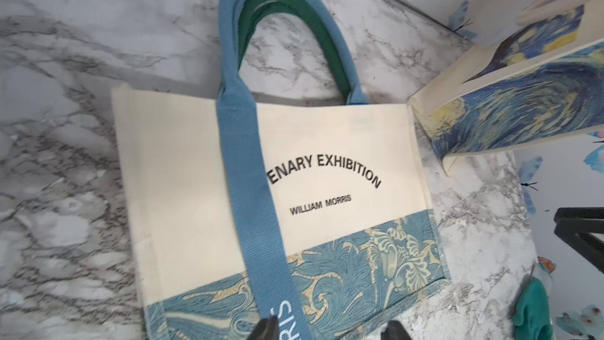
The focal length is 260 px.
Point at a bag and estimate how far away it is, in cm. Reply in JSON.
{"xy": [253, 183], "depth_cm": 23.7}
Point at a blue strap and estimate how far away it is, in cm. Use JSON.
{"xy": [253, 207], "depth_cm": 23.4}
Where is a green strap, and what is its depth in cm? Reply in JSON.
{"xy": [268, 1], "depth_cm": 29.7}
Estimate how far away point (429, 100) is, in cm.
44.6
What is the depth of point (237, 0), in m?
0.257
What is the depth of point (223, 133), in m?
0.230
